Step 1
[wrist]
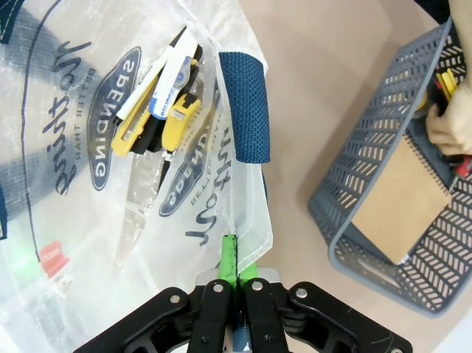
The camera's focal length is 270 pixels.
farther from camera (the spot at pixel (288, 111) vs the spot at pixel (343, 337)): The spot at pixel (288, 111).
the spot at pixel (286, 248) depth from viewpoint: 323 millimetres.
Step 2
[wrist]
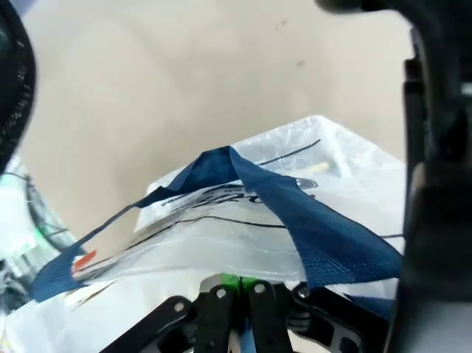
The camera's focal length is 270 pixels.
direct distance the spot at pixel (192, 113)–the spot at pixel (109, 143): 123 millimetres.
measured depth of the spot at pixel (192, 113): 327 millimetres.
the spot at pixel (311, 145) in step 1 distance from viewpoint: 296 millimetres.
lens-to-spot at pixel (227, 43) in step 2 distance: 306 millimetres.
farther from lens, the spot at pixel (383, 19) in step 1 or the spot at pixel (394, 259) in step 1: The spot at pixel (394, 259) in step 1.
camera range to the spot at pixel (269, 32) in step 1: 267 millimetres.
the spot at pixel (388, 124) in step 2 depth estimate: 332 millimetres.
